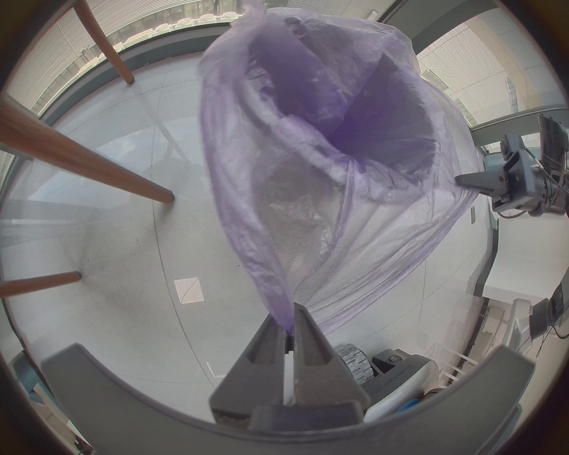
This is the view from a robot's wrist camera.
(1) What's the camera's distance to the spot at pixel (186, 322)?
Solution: 27.3cm
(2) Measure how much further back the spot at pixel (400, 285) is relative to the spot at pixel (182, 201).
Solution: 14.5cm
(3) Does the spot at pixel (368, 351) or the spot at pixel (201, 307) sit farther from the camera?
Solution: the spot at pixel (368, 351)
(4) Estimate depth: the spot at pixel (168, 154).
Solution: 25.8cm
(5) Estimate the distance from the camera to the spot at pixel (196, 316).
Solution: 27.9cm
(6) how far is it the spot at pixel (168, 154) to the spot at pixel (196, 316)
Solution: 35.2cm
